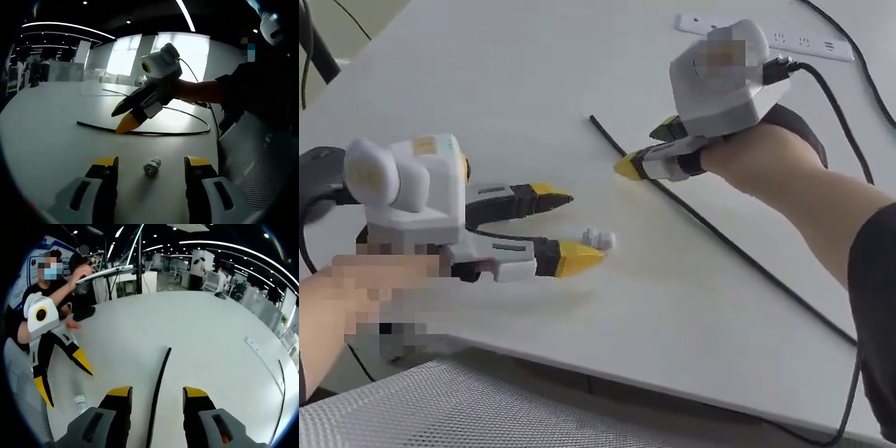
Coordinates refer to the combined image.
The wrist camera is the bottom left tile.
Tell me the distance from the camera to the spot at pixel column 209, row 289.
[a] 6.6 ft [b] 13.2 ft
a
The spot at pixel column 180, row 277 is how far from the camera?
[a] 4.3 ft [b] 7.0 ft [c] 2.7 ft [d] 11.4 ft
d
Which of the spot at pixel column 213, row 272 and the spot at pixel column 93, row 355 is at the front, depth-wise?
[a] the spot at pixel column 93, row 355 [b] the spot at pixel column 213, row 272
a
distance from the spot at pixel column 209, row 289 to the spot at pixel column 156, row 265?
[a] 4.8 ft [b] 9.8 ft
b
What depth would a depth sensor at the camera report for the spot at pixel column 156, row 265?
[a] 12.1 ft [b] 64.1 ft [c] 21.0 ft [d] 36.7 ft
a
